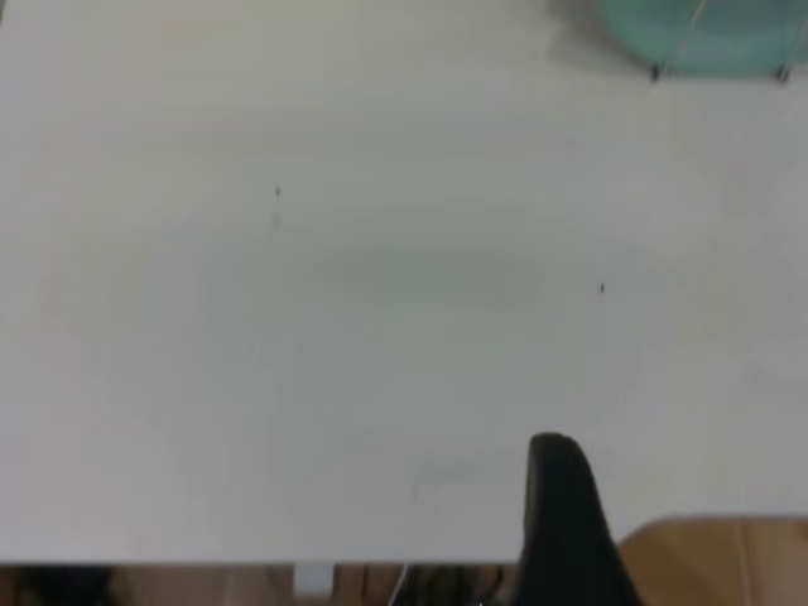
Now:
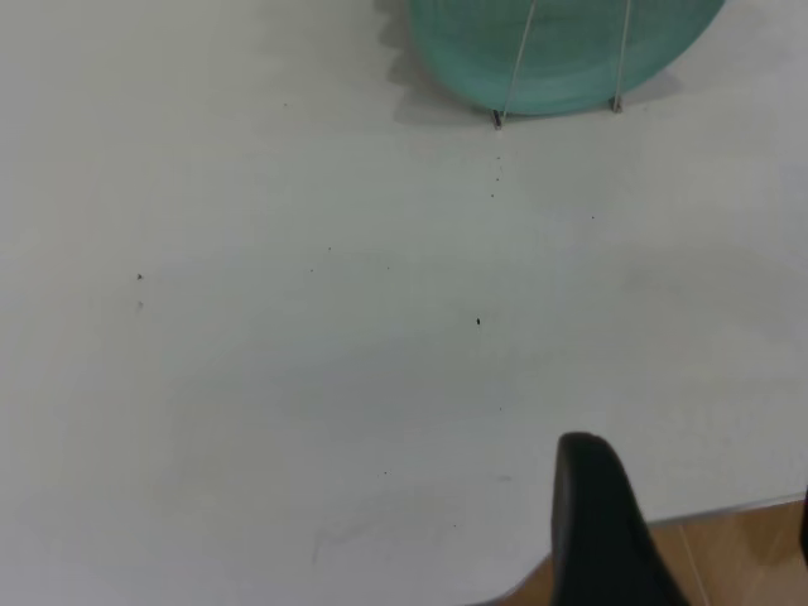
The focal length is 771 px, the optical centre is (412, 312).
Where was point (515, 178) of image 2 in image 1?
[664, 139]
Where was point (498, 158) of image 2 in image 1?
[649, 115]
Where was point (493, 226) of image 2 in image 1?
[632, 187]
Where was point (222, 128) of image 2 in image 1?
[374, 42]
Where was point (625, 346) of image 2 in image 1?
[746, 332]
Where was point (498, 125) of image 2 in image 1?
[655, 77]
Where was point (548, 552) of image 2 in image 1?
on the gripper
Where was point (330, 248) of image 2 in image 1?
[465, 184]
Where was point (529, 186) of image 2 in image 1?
[677, 149]
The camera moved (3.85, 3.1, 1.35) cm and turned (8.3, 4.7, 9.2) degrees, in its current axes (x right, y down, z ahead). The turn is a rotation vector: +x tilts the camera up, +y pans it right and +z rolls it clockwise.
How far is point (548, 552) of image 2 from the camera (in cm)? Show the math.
In image 1: it moves with the camera, so can't triangulate
Estimated depth: about 9.1 cm
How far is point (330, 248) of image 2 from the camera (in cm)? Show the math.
In image 1: (465, 184)
Lens distortion: small
Corrected for the turn = (465, 184) rotated by (-8.3, -4.7, -9.2) degrees = (390, 295)
Shift in x = 390 - 330 = 60 px
Pixels from centre = 390 - 412 = -22 px
Depth = (focal length * move right - pixels from centre * move ahead) / shift = (771 * 3.85 - (-22) * 1.35) / 60 = (2968.35 - (-29.7)) / 60 = 2998.05 / 60 = 50.0 cm
